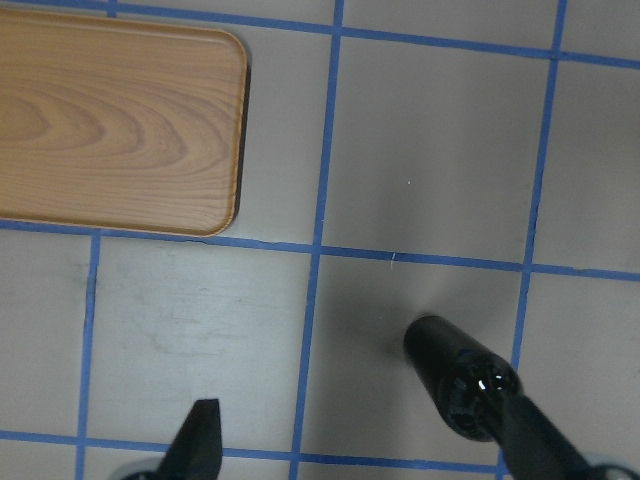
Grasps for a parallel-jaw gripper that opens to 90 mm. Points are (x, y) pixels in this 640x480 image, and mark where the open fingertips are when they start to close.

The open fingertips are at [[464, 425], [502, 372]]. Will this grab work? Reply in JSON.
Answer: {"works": false, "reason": "slips"}

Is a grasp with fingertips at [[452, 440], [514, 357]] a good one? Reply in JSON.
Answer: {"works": true}

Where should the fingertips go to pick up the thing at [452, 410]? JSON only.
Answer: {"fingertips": [[442, 430], [495, 350]]}

